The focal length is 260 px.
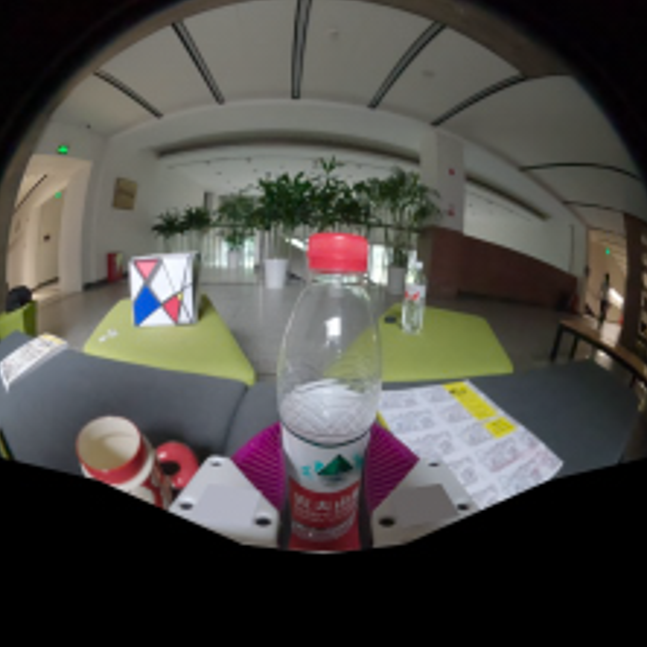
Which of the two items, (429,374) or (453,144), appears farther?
(453,144)

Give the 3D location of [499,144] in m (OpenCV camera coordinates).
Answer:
(3.080, -3.128, 2.673)

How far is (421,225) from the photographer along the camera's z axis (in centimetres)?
379.8

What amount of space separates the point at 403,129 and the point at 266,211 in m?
2.903

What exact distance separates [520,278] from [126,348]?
603.6 centimetres

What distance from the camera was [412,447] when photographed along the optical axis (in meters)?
0.299

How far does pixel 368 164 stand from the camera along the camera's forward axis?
5.339m

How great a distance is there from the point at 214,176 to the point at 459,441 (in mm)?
8135

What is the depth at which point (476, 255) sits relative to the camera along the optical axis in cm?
393.7

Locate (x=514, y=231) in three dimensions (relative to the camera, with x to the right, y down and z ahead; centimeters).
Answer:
(615.4, -295.6, 604.2)

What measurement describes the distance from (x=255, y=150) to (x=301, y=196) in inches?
122.21

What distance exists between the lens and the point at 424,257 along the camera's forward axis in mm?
3935

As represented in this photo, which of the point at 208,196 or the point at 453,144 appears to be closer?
the point at 453,144

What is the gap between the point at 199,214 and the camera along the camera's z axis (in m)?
5.118

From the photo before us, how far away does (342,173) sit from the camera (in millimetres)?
5969

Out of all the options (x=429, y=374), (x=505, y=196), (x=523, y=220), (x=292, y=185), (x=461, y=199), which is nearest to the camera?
(x=429, y=374)

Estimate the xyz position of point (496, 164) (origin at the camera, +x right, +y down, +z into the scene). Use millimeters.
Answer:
(3581, -3277, 3479)

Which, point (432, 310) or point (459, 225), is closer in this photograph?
point (432, 310)

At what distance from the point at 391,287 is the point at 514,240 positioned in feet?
19.519

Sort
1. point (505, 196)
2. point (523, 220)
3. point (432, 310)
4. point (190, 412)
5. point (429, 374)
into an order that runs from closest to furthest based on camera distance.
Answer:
point (190, 412) → point (429, 374) → point (432, 310) → point (505, 196) → point (523, 220)

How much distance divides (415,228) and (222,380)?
4.078 meters

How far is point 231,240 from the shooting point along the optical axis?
17.913 feet

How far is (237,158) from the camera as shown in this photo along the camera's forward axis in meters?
5.177
